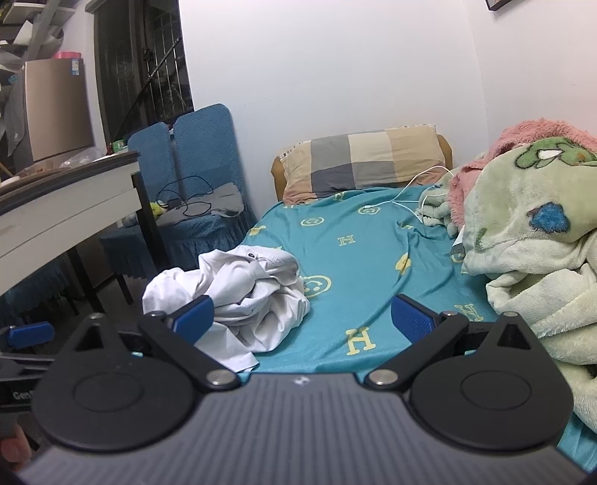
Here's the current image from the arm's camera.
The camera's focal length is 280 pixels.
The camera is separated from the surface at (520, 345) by 0.06 metres.
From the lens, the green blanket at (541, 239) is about 0.25 metres away.
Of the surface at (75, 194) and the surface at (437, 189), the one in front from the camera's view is the surface at (75, 194).
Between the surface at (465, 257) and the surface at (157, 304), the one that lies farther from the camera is the surface at (465, 257).
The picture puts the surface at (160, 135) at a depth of 1.37 metres.
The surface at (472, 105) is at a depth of 1.10 metres.
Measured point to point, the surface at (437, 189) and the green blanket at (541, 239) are 0.55 metres apart.
